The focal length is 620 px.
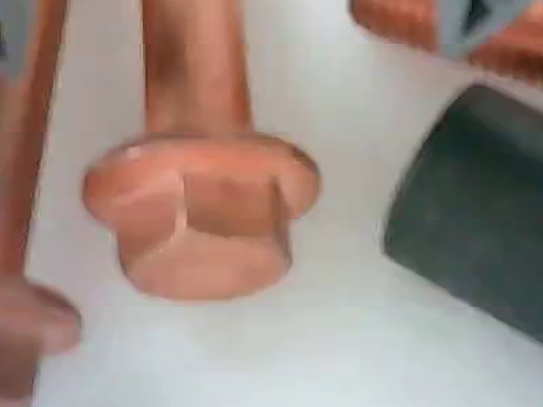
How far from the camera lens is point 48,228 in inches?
5.93

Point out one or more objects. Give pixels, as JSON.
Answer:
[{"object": "loose sleeve", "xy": [542, 236]}]

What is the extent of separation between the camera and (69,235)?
151mm

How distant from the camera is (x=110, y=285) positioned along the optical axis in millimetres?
157

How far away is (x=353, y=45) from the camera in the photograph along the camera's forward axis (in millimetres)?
138

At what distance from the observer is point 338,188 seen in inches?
5.85

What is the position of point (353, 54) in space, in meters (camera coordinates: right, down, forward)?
(0.018, -0.033, 0.139)

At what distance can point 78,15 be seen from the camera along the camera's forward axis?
0.437 ft

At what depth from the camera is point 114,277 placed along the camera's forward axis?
0.512 ft

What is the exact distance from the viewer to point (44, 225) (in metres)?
0.150
